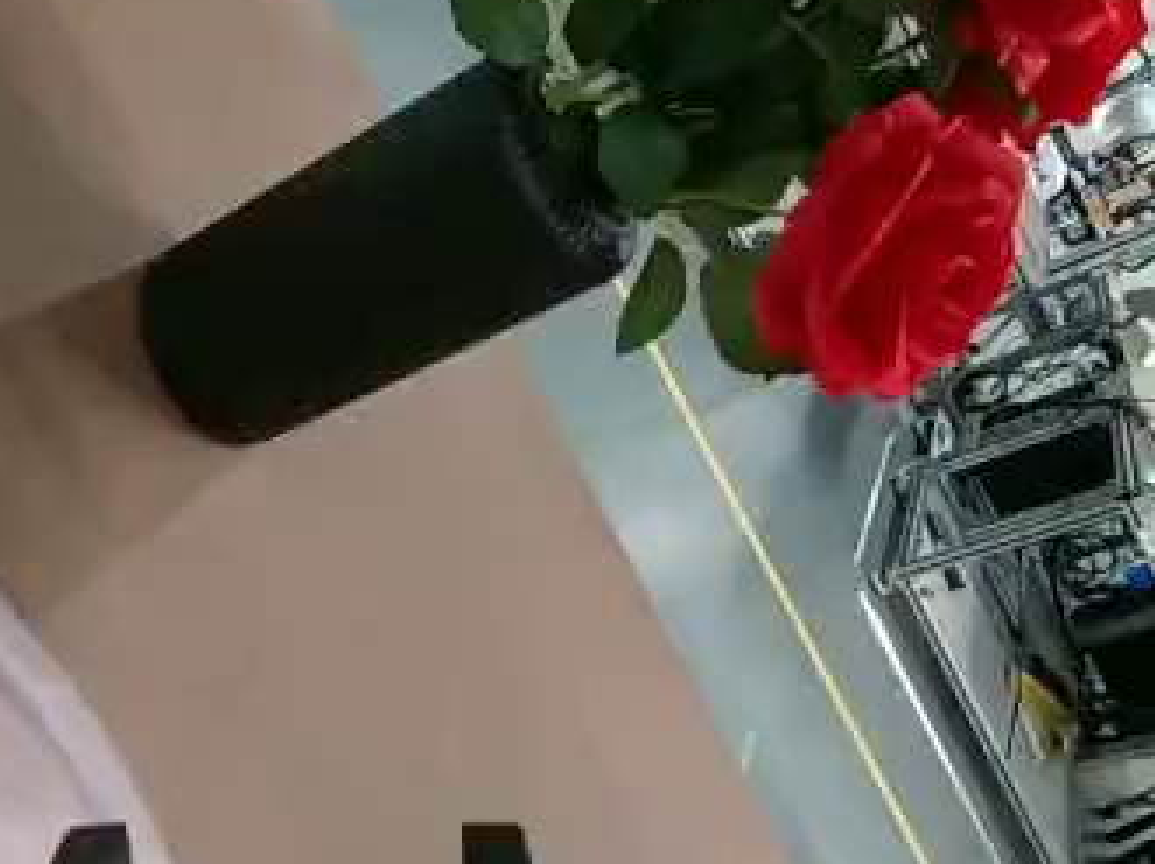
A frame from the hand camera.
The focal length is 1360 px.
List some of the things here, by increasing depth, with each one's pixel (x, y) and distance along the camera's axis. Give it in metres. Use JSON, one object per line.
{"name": "red rose", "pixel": [904, 239], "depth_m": 0.404}
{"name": "black vase", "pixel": [456, 222], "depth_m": 0.489}

